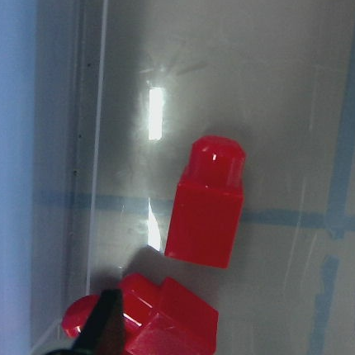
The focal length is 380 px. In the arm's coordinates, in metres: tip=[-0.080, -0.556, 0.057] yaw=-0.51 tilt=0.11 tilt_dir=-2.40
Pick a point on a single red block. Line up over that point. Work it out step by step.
Single red block: pixel (205, 206)
Going straight down, the gripper lands at: (233, 236)
Gap right in the picture ~ -0.013 m
Gap up in the picture ~ 0.032 m
Picture right, in the arm's axes = (cos(yaw), sin(yaw)) = (cos(-0.51), sin(-0.51)) = (0.873, -0.488)
Picture up, in the arm's axes = (-sin(yaw), cos(yaw)) = (0.488, 0.873)
Move = gap right * picture right + gap up * picture up = -0.013 * (0.873, -0.488) + 0.032 * (0.488, 0.873) = (0.004, 0.034) m
Target = tip + move = (-0.080, -0.556) + (0.004, 0.034) = (-0.076, -0.522) m
Distance to move = sqrt(0.004**2 + 0.034**2) = 0.034 m
Lined up already (within 0.02 m)? 0.034 >= 0.02, so no
